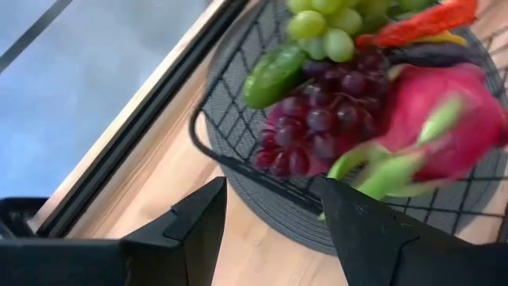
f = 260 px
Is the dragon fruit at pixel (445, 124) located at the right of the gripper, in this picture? Yep
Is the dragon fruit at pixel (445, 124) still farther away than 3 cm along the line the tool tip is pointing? Yep
